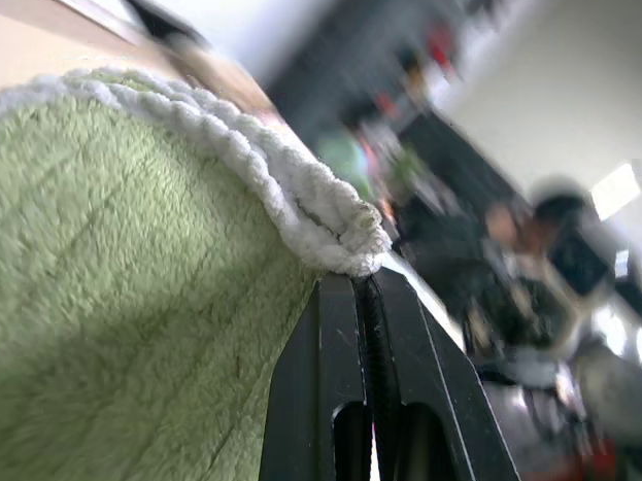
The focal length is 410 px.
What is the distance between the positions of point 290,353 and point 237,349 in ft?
0.094

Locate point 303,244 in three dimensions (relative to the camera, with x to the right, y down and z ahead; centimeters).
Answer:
(-0.4, 0.1, 9.1)

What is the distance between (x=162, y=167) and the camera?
9.4 centimetres

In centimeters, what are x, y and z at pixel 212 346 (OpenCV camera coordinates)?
(-2.4, 2.4, 8.9)

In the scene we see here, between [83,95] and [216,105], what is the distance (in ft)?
0.099

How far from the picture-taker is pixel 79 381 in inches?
3.06

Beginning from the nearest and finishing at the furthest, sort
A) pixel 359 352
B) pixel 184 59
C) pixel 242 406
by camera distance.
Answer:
pixel 359 352 < pixel 242 406 < pixel 184 59

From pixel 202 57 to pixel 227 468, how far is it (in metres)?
0.630

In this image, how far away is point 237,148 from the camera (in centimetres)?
9.7

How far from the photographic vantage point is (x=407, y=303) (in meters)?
0.075

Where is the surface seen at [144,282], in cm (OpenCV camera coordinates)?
(-3.7, 0.9, 8.6)

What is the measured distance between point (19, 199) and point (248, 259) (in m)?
0.047

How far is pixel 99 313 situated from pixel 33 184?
2.8 centimetres

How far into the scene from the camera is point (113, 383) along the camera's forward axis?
8.0 centimetres

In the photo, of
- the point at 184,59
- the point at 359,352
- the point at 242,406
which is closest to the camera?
the point at 359,352

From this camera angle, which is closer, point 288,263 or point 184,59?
point 288,263

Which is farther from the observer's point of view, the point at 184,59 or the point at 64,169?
the point at 184,59

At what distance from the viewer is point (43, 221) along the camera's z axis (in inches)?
3.06

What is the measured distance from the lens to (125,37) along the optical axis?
534 mm

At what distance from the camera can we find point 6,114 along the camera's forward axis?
0.078 m

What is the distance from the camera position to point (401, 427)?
6.0 centimetres

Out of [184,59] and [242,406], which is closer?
[242,406]
